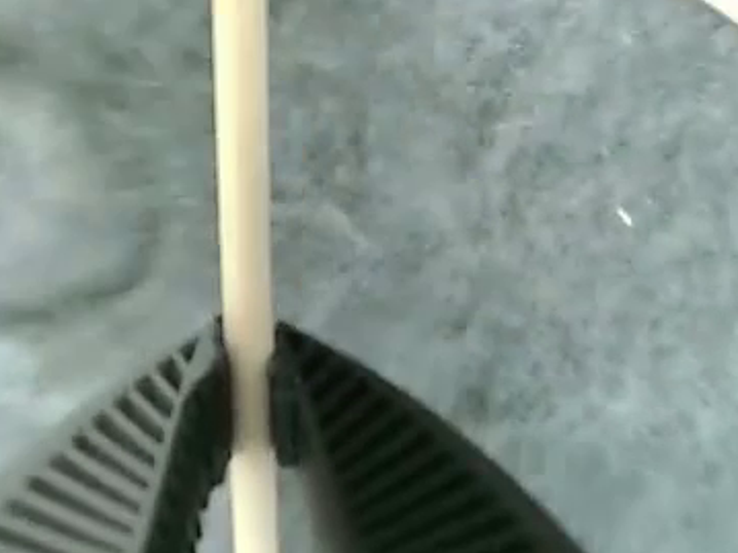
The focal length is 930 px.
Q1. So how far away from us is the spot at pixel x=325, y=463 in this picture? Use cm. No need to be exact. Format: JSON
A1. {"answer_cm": 11}

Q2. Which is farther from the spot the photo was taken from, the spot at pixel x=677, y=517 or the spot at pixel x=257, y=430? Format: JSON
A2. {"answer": "spot at pixel x=677, y=517"}

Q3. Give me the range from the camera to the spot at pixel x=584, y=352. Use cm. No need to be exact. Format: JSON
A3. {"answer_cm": 16}

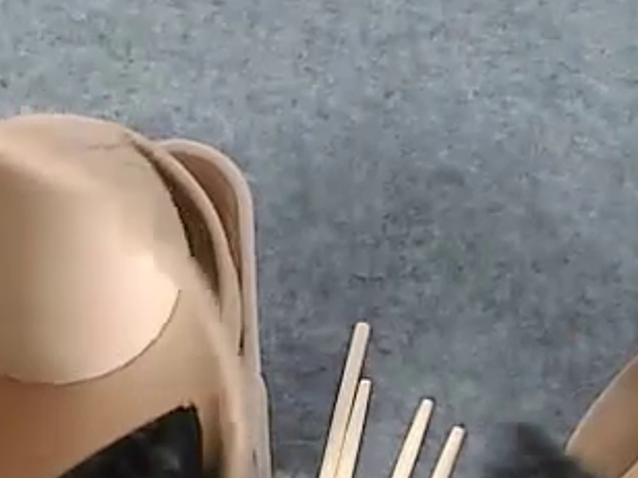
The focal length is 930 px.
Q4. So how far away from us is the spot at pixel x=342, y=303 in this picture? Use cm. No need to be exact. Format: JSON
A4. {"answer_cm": 36}

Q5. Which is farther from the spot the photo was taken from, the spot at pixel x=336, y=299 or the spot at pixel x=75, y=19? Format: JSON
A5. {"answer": "spot at pixel x=75, y=19"}

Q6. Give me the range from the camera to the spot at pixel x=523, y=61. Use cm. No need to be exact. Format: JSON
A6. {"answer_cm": 41}

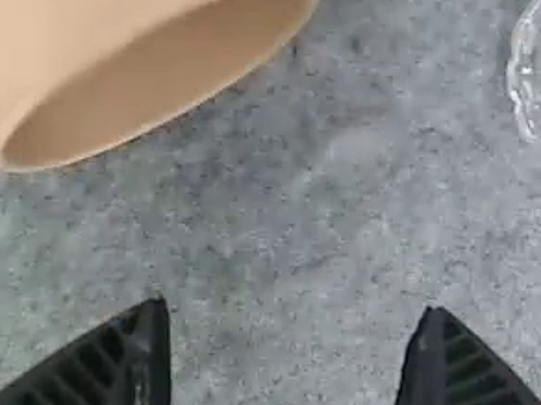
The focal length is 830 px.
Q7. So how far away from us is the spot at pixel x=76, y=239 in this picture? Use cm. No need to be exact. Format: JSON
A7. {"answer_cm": 21}

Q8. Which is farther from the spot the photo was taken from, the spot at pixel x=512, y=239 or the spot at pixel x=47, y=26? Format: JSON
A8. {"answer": "spot at pixel x=512, y=239"}

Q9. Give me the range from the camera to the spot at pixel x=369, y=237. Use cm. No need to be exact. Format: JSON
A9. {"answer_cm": 22}

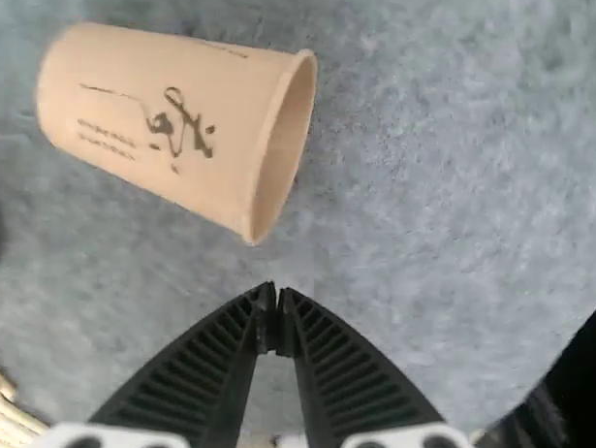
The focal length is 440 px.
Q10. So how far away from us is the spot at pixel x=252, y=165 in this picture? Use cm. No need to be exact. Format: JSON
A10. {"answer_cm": 13}

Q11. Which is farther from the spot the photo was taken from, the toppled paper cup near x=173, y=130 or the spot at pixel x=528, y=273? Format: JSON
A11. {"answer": "spot at pixel x=528, y=273"}

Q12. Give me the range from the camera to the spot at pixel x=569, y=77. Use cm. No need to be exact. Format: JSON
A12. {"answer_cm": 19}

